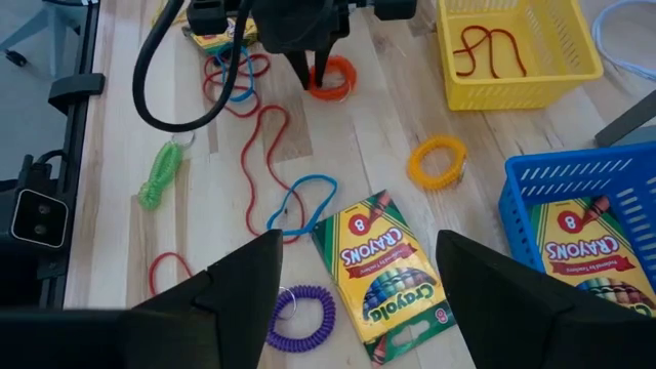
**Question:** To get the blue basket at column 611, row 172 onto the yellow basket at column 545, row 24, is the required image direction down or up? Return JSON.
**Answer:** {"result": "up"}

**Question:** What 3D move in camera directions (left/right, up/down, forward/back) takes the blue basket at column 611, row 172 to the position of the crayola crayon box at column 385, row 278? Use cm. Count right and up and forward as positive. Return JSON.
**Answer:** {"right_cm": -16.5, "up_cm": -7.9, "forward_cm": 0.9}

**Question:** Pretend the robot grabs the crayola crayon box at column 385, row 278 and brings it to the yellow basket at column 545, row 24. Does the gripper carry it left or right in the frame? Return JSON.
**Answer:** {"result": "right"}

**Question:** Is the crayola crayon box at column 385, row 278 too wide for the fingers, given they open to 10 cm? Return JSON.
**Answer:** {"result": false}

